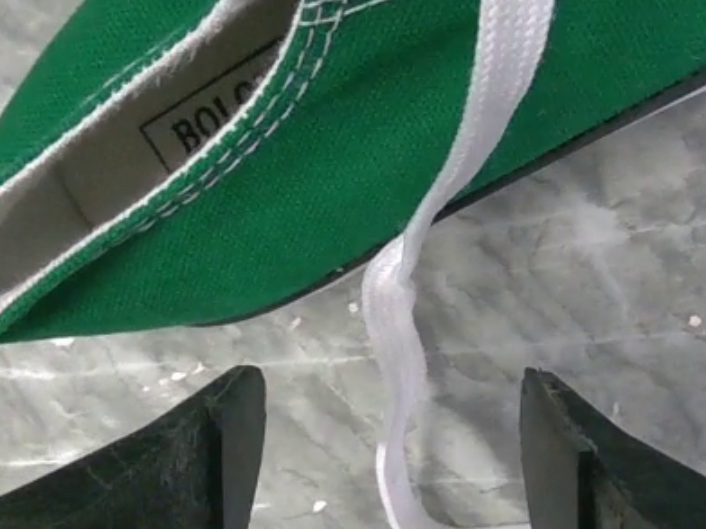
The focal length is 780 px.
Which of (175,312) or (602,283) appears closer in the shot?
(175,312)

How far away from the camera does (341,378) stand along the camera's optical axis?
0.19 meters

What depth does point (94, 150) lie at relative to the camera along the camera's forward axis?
118 mm

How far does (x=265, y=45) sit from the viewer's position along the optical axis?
10.9 cm

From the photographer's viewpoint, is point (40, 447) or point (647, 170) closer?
point (647, 170)

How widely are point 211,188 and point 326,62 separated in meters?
0.03

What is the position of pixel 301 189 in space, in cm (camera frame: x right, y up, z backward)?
(-0.8, 1.2, -12.7)

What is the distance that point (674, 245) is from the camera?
15.3 cm

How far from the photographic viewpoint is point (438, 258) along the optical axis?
0.17 metres

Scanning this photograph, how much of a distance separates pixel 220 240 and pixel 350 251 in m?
0.02

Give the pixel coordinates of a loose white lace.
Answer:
(407, 402)

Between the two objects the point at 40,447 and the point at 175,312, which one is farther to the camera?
the point at 40,447

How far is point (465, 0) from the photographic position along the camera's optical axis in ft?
0.34

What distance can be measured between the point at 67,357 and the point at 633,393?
14.4 cm

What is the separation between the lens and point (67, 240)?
12.2 cm

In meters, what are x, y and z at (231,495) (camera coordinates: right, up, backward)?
(-0.020, -0.038, -0.130)

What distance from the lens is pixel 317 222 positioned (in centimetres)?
13.2
